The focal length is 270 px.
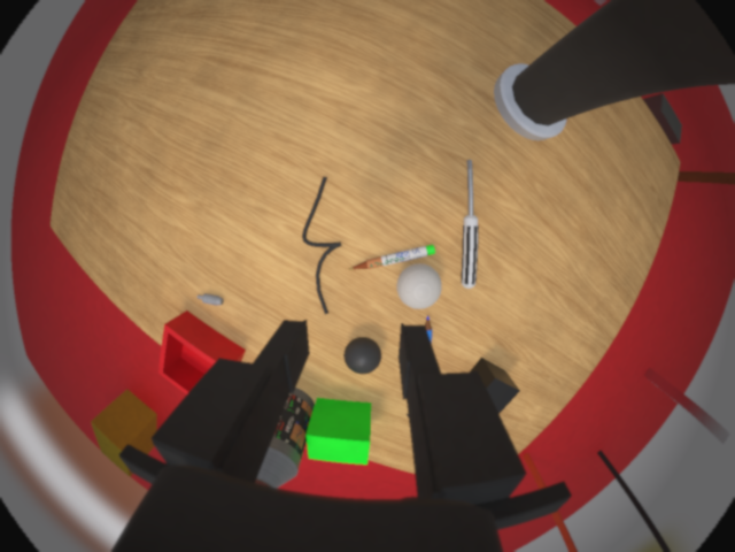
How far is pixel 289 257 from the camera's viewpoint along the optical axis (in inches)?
10.50

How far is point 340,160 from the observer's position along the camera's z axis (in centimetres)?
24.2

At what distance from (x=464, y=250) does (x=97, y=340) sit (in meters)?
2.605

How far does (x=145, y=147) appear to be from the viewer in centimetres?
23.6

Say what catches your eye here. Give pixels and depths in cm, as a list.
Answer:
- bottle [287,442]: 22.4 cm
- pen [396,258]: 25.4 cm
- ball [362,355]: 25.0 cm
- block [340,431]: 25.4 cm
- plug [211,299]: 26.9 cm
- screwdriver [470,237]: 24.3 cm

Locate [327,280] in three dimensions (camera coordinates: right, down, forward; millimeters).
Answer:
(-41, 4, 272)

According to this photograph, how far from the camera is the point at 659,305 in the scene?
3.703 feet

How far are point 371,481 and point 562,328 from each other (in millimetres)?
1842

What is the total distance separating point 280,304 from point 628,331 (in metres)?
2.133

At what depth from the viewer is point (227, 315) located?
11.24 inches

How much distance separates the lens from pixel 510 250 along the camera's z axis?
0.258m

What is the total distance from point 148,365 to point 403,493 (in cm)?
206.5

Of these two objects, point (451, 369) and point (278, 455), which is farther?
point (451, 369)

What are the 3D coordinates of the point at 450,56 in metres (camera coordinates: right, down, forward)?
(0.090, -0.236, 0.209)

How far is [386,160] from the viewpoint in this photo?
24.1cm

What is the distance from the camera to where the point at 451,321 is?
279 millimetres

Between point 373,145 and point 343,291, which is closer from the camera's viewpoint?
point 373,145
